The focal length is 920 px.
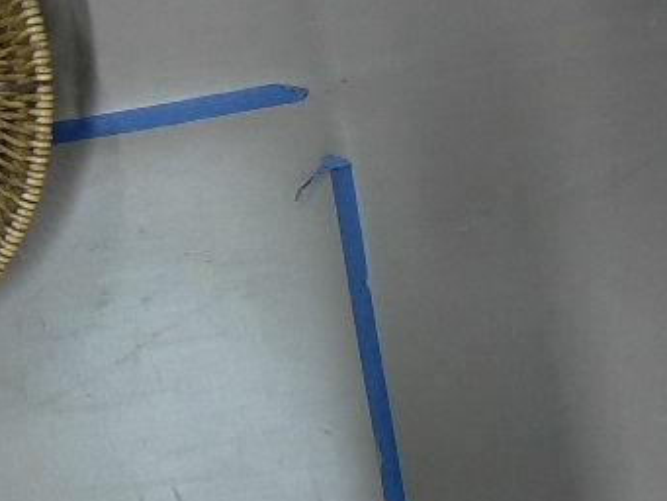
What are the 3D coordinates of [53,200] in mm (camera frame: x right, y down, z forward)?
(-125, -22, 415)

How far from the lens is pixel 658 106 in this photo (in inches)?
15.90

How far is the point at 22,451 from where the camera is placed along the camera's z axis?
1.417 ft

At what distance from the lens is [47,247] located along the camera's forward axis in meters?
0.418

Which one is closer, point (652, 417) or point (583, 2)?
point (583, 2)

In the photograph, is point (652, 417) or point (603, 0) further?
point (652, 417)

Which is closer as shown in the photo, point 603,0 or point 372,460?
point 603,0

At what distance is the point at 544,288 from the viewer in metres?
0.416

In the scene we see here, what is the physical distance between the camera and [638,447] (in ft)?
1.399

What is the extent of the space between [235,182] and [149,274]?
0.058m

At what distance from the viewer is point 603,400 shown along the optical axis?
16.66 inches

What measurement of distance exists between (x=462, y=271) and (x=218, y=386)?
0.411 feet

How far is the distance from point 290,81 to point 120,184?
8.9cm

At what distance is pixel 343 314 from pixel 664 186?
6.13 inches

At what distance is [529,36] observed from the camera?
0.401m

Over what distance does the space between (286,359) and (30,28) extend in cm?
17.8

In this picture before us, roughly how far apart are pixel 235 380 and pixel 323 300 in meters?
0.056

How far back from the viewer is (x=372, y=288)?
418 mm

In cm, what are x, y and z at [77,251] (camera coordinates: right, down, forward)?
(-11.6, 0.1, 41.8)

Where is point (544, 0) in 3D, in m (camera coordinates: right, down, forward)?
(0.091, -0.108, 0.399)

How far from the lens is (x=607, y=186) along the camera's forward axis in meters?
0.409
